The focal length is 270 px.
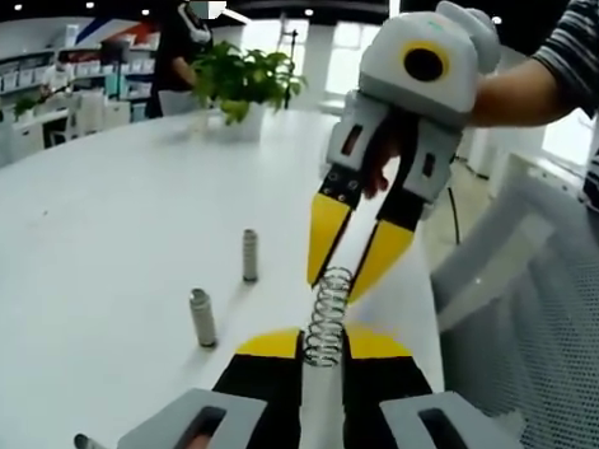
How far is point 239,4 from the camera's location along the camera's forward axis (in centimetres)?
373.9

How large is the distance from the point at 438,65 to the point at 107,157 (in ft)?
2.576

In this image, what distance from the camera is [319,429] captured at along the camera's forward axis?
14.1cm

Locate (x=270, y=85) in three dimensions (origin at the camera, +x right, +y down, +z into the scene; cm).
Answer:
(-9.8, -42.1, 74.8)

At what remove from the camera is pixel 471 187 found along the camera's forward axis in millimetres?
3334

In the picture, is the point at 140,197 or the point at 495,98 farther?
the point at 140,197

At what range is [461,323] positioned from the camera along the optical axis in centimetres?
24.7

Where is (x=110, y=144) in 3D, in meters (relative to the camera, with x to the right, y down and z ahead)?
(-0.649, -0.249, 0.718)

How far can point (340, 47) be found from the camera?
407.5 centimetres

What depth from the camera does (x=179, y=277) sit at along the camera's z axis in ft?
0.853

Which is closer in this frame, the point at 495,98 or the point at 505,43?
the point at 495,98

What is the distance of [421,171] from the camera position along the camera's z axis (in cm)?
14.7

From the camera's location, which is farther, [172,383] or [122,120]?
[122,120]

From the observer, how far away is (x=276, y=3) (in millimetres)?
3579

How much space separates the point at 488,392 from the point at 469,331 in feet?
0.288

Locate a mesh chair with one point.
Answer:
[561,322]

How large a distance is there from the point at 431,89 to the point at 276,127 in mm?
1062

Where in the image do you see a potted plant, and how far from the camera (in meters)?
[244,79], 0.737 meters

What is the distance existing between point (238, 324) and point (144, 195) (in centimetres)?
32.4
